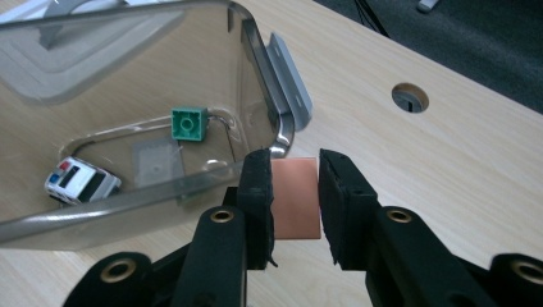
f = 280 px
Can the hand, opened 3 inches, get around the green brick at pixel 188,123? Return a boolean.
true
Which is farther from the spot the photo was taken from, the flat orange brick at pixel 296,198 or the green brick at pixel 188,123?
the green brick
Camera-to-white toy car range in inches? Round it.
10 inches
